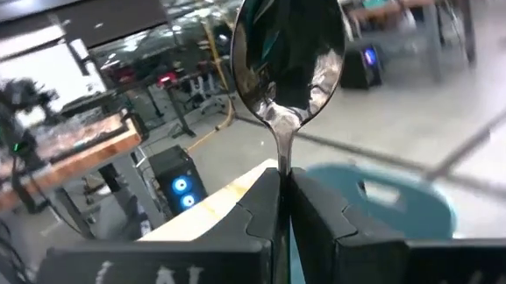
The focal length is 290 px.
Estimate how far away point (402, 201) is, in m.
0.224
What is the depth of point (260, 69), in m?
0.100
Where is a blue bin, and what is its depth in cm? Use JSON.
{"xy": [420, 215], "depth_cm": 20.7}
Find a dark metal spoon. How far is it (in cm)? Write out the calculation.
Location: (288, 35)
Edge pixels: (234, 78), (338, 78)
Span in the image = 338 - 234 = 104 px
True span ≈ 3.7 cm
Depth = focal length × true span / span in the image = 290 × 3.7 / 104 = 10.3 cm
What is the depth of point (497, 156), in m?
1.564
